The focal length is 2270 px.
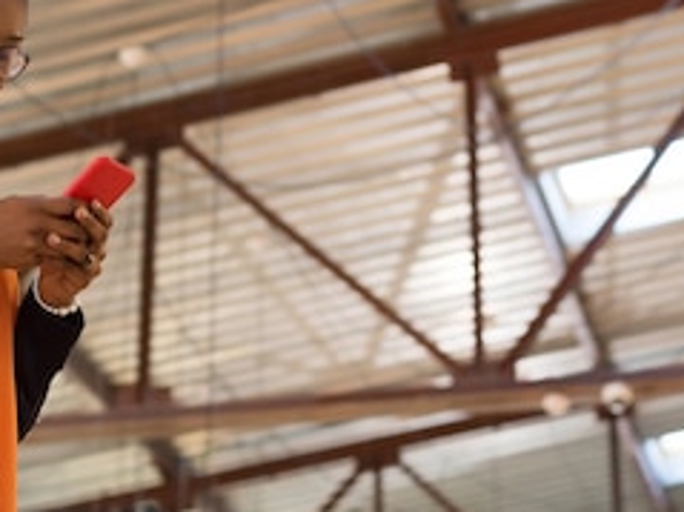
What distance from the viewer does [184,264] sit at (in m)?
10.9

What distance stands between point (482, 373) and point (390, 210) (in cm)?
185

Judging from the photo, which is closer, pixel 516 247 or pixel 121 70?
pixel 121 70

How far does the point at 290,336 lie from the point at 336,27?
8.15 feet

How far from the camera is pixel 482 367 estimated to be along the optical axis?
9070 mm

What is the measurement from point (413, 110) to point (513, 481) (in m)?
4.77

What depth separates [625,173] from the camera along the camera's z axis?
1089 centimetres

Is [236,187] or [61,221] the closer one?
[61,221]

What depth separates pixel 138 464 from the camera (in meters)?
12.5

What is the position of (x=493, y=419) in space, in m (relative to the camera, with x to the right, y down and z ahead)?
(0.88, 0.94, 13.13)

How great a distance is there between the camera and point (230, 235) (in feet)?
34.8

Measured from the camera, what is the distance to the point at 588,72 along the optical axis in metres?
10.2

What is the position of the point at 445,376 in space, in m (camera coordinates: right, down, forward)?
(0.56, 0.65, 12.28)

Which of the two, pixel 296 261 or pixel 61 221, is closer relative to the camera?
pixel 61 221

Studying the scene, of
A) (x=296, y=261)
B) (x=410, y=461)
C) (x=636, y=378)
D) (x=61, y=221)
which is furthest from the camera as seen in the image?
(x=410, y=461)

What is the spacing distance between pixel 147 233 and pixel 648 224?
10.2 feet

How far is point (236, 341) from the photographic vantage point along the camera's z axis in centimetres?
1153

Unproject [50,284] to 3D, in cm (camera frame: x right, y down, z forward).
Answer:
(-27, 3, 212)

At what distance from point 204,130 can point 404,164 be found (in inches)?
39.2

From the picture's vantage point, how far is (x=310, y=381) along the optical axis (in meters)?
12.1

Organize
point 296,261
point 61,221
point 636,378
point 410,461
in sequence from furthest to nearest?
point 410,461 > point 296,261 > point 636,378 > point 61,221

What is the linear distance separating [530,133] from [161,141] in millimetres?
1812

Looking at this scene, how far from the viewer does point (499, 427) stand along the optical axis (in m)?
13.3
